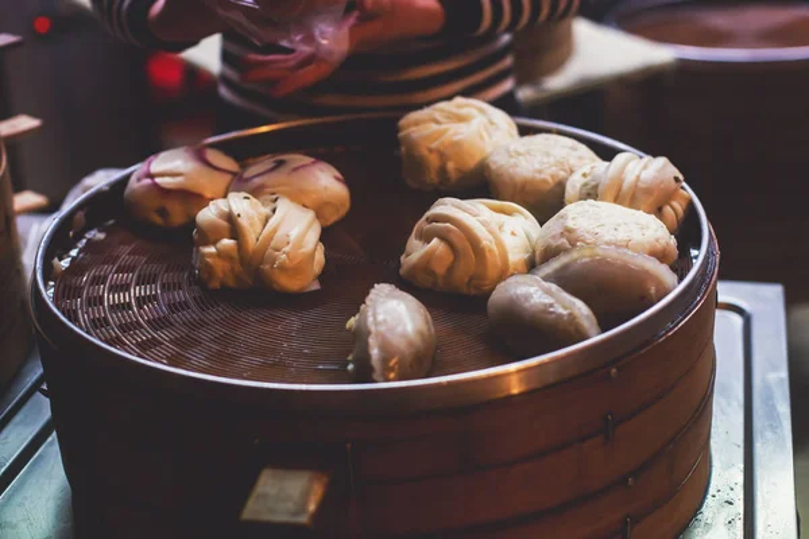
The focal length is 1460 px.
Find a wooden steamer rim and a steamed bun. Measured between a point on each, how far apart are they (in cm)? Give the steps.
Wooden steamer rim: pixel (382, 394), depth ≈ 87.1 cm
Steamed bun: pixel (469, 245), depth ≈ 103.7 cm
Difference across the image ≈ 10.9 cm
Depth difference = 103.7 − 87.1 = 16.6 cm
Total distance = √(difference across the image² + depth difference²) = √(10.9² + 16.6²) = 19.9 cm
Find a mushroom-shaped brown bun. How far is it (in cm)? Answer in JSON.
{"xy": [610, 280], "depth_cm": 96.9}
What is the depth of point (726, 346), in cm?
126.5
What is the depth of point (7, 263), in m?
1.23
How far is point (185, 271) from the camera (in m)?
1.11
